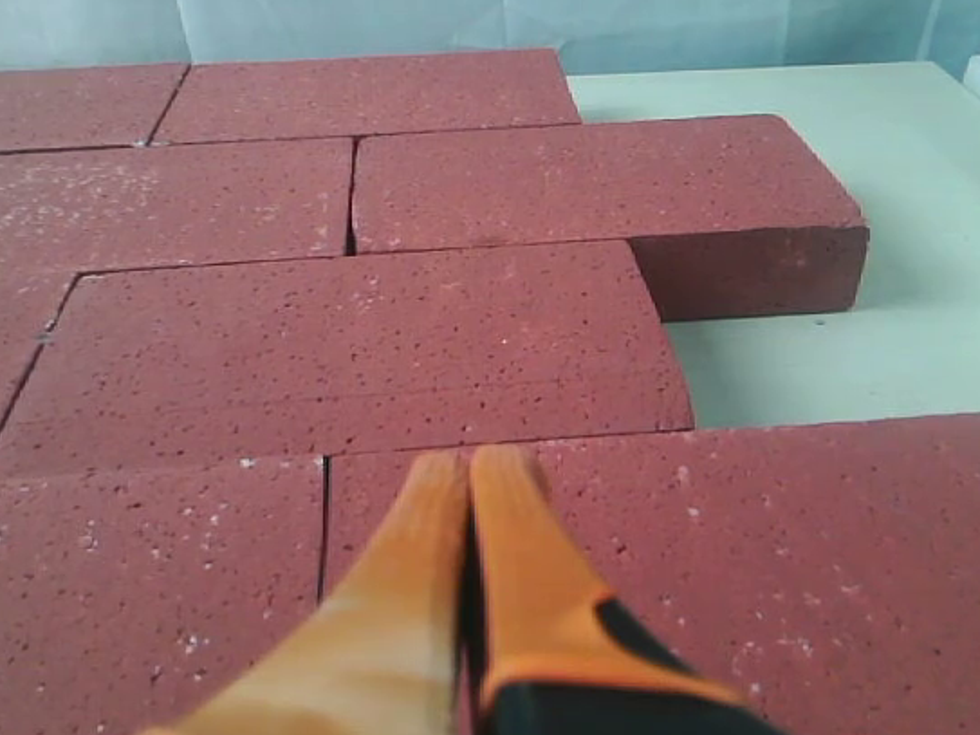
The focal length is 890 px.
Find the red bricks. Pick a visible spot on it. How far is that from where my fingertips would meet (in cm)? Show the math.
Where the fingertips would meet: pixel (473, 517), depth ≈ 12.0 cm
Red bricks: pixel (354, 345), depth ≈ 33.9 cm
Forward = object depth - fingertip depth = 33.9 - 12.0 = 21.9 cm
Right of the fingertips ≈ -4.6 cm
Down from the fingertips ≈ -0.7 cm
Total distance = sqrt(forward^2 + right^2 + down^2) = sqrt(21.9^2 + (-4.6)^2 + (-0.7)^2) = 22.4 cm
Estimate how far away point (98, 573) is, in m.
0.26
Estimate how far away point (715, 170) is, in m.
0.44
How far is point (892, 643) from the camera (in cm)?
23.3
